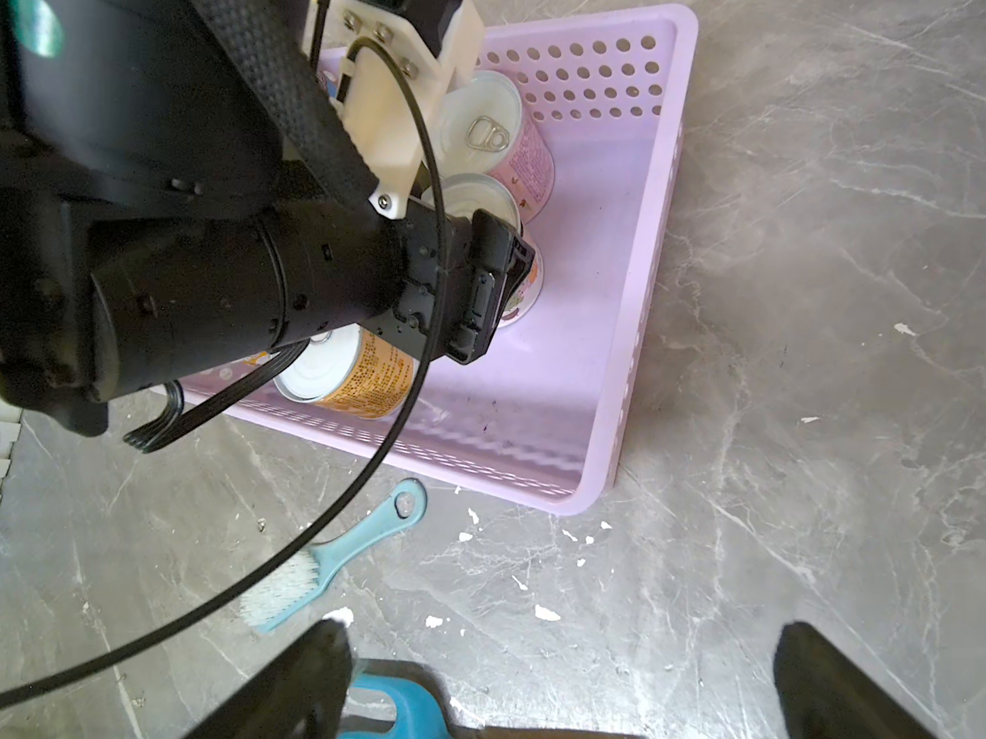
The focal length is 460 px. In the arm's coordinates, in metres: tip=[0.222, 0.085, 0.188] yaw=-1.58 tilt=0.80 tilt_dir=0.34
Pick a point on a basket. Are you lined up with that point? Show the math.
Basket: at (514, 428)
Spot straight below the gripper: (658, 570)
Offset right in the picture ≈ -0.090 m
Offset up in the picture ≈ 0.081 m
Picture right, in the arm's axes = (cos(yaw), sin(yaw)) = (cos(-1.58), sin(-1.58)) = (-0.009, -1.000)
Picture up, in the arm's axes = (-sin(yaw), cos(yaw)) = (1.000, -0.009)
Move = offset right × picture right + offset up × picture up = -0.090 × (-0.009, -1.000) + 0.081 × (1.000, -0.009) = (0.082, 0.089) m
Target = tip + move = (0.222, 0.085) + (0.082, 0.089) = (0.304, 0.174) m
Length of the move = √(0.082² + 0.089²) = 0.121 m
Lined up (within 0.02 m)? 0.121 ≥ 0.02, so no
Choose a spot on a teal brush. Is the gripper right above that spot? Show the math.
Teal brush: at (302, 578)
Spot straight below the gripper: (658, 570)
Offset right in the picture ≈ -0.247 m
Offset up in the picture ≈ -0.013 m
Picture right, in the arm's axes = (cos(yaw), sin(yaw)) = (cos(-1.58), sin(-1.58)) = (-0.009, -1.000)
Picture up, in the arm's axes = (-sin(yaw), cos(yaw)) = (1.000, -0.009)
Move = offset right × picture right + offset up × picture up = -0.247 × (-0.009, -1.000) + (-0.013) × (1.000, -0.009) = (-0.011, 0.247) m
Target = tip + move = (0.222, 0.085) + (-0.011, 0.247) = (0.211, 0.332) m
Length of the move = √((-0.011)² + 0.247²) = 0.247 m
Lined up (within 0.02 m)? 0.247 ≥ 0.02, so no
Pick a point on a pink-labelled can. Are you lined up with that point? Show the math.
Pink-labelled can: at (487, 140)
Spot straight below the gripper: (658, 570)
Offset right in the picture ≈ -0.087 m
Offset up in the picture ≈ 0.245 m
Picture right, in the arm's axes = (cos(yaw), sin(yaw)) = (cos(-1.58), sin(-1.58)) = (-0.009, -1.000)
Picture up, in the arm's axes = (-sin(yaw), cos(yaw)) = (1.000, -0.009)
Move = offset right × picture right + offset up × picture up = -0.087 × (-0.009, -1.000) + 0.245 × (1.000, -0.009) = (0.246, 0.085) m
Target = tip + move = (0.222, 0.085) + (0.246, 0.085) = (0.468, 0.170) m
Length of the move = √(0.246² + 0.085²) = 0.260 m
Lined up (within 0.02 m)? 0.260 ≥ 0.02, so no
